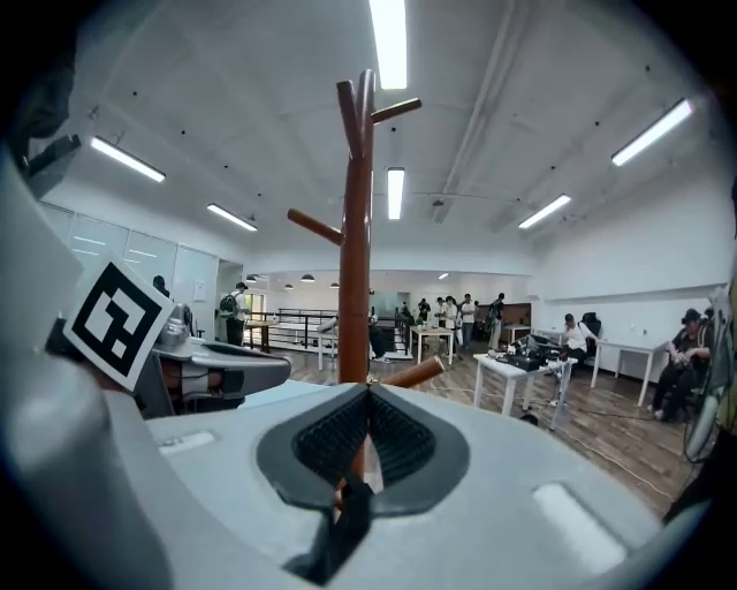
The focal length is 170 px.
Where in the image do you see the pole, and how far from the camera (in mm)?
(355, 266), 176 mm

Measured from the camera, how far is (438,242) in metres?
4.070

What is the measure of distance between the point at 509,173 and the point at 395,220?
8.832 ft

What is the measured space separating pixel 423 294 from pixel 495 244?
258.3 cm

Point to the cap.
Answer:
[344,524]

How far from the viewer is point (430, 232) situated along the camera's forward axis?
409.3 cm

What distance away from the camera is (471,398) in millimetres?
2025

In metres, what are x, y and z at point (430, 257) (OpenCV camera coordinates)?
(1.490, -0.934, 4.088)

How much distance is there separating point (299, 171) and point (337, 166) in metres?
0.728

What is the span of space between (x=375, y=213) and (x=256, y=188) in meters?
2.768

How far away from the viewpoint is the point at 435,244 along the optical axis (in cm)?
407.5

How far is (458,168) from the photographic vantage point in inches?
89.54

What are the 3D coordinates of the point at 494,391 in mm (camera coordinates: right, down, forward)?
(1899, 1453, 2108)

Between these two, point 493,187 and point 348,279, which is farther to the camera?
point 493,187

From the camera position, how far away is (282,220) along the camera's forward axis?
4.365 m

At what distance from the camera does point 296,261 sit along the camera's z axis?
14.506 feet

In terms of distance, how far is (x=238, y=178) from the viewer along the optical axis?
8.434 ft

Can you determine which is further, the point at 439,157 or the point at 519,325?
the point at 519,325

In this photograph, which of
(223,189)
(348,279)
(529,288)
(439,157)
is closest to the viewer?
(348,279)
